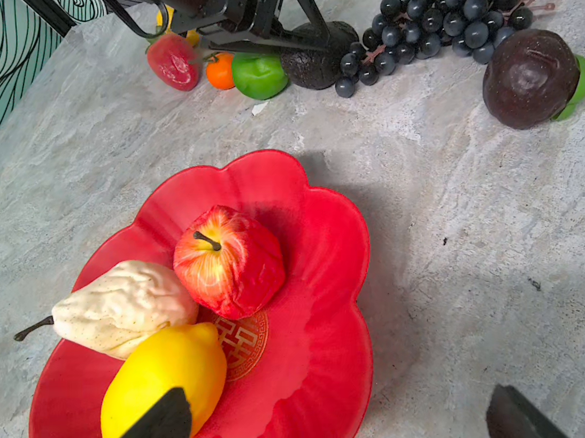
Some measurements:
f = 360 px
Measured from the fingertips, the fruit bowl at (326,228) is 0.16 m away.
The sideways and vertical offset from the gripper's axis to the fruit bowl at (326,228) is 0.01 m left and 0.04 m down.
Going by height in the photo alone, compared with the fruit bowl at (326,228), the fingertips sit lower.
